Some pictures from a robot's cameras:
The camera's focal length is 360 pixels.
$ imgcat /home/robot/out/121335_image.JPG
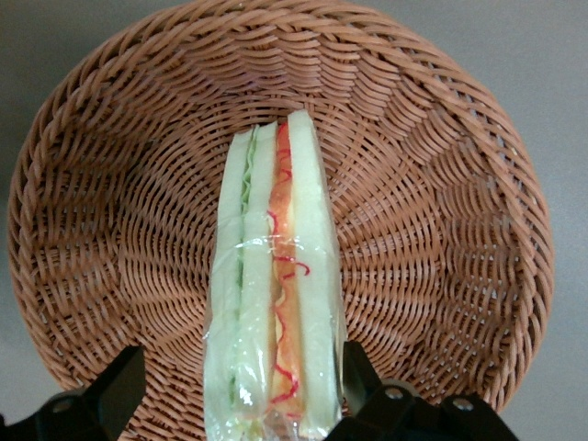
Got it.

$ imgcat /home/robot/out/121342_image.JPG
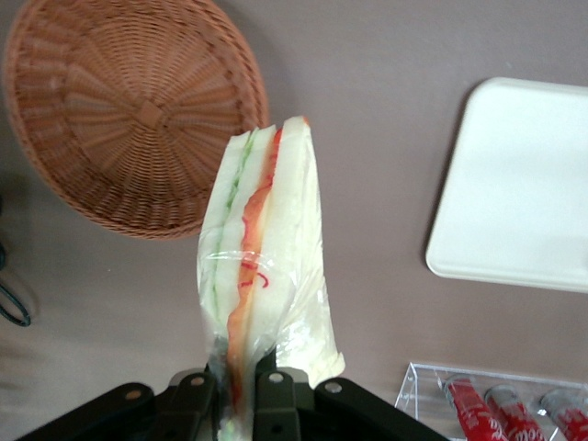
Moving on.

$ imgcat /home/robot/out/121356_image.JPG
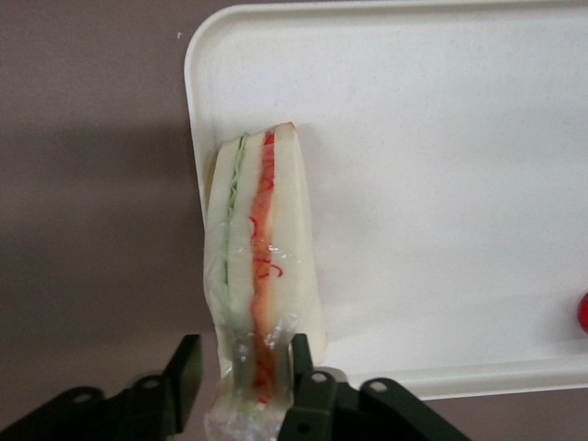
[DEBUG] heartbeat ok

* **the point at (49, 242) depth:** 9 inches.
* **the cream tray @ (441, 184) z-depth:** 9 inches.
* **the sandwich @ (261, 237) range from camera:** 6 inches.
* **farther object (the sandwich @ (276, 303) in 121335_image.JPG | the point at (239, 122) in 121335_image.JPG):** The point at (239, 122) in 121335_image.JPG.
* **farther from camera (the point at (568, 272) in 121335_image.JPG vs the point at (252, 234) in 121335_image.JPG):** The point at (568, 272) in 121335_image.JPG.
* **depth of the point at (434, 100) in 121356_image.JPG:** 8 inches.
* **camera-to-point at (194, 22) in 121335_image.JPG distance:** 6 inches.
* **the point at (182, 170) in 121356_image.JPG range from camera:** 9 inches.
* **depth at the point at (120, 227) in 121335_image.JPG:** 9 inches.
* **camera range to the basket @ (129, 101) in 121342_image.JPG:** 17 inches.
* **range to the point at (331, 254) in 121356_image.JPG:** 9 inches.
